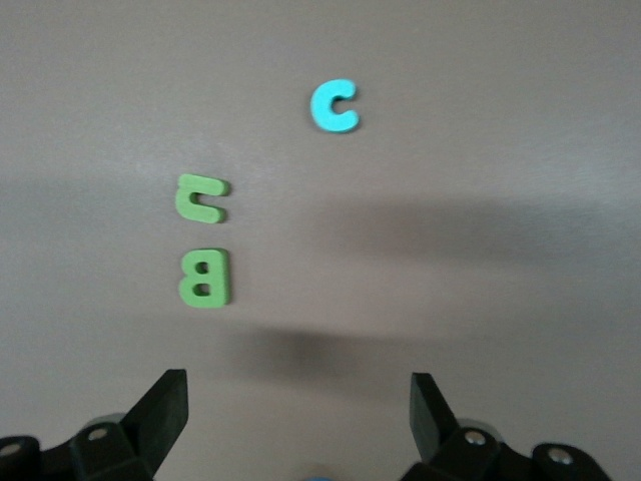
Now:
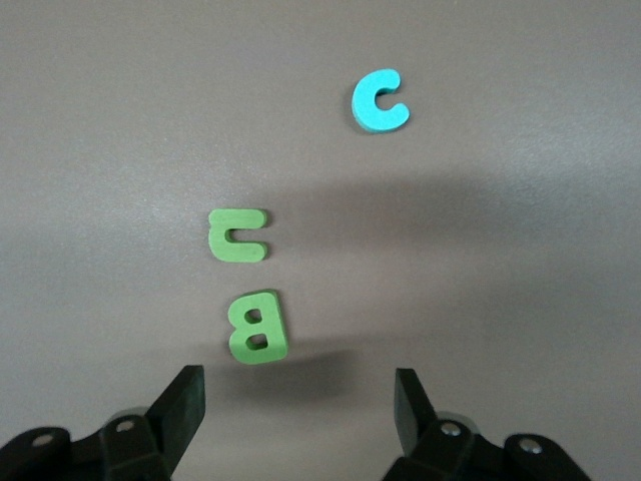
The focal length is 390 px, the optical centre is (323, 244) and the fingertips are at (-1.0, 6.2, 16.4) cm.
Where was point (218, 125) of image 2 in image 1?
[200, 104]
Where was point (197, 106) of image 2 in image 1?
[185, 85]
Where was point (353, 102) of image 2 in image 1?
[311, 103]
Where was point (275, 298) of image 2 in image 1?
[223, 256]
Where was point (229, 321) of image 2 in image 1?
[182, 268]
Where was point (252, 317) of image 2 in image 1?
[202, 268]
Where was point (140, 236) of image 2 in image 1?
[123, 186]
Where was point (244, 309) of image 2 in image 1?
[196, 260]
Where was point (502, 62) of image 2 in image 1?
[449, 89]
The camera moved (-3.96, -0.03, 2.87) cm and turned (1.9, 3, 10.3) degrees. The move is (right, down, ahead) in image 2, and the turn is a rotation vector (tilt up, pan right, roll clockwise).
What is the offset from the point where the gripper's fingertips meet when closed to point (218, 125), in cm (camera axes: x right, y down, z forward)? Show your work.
In image 1: (200, 104)
Lens distortion: small
With the camera's turn undone = (200, 104) rotated by (-1.9, -3, -10.3) degrees = (156, 142)
Disparity in x = 156 - 218 = -62 px
Pixels from centre = 156 - 323 = -167 px
Depth = (focal length * move right - pixels from centre * move ahead) / disparity = (390 * (-3.96) - (-167) * 2.87) / (-62) = (-1544.4 - (-479.29)) / (-62) = -1065.11 / (-62) = 17.2 cm
Right of the camera = (x - centre x) * depth / focal length = (218 - 323) * 17.2 / 390 = -4.6 cm
Down from the camera = (y - centre y) * depth / focal length = (125 - 244) * 17.2 / 390 = -5.2 cm
Offset = (right, down, depth) - fingertips = (-4.6, -5.2, 17.2) - (-1.0, 6.2, 16.4) = (-3.6, -11.4, 0.8) cm
Is that point where the fingertips would close? no
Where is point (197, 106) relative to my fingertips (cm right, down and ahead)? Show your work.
In image 1: (185, 85)
Lens distortion: small
With the camera's turn undone = (185, 85) rotated by (-1.9, -3, -10.3) degrees = (138, 126)
Disparity in x = 138 - 197 = -59 px
Pixels from centre = 138 - 323 = -185 px
Depth = (focal length * move right - pixels from centre * move ahead) / disparity = (390 * (-3.96) - (-185) * 2.87) / (-59) = (-1544.4 - (-530.95)) / (-59) = -1013.45 / (-59) = 17.2 cm
Right of the camera = (x - centre x) * depth / focal length = (197 - 323) * 17.2 / 390 = -5.6 cm
Down from the camera = (y - centre y) * depth / focal length = (106 - 244) * 17.2 / 390 = -6.1 cm
Offset = (right, down, depth) - fingertips = (-5.6, -6.1, 17.2) - (-1.0, 6.2, 16.4) = (-4.6, -12.3, 0.8) cm
Is that point where the fingertips would close? no
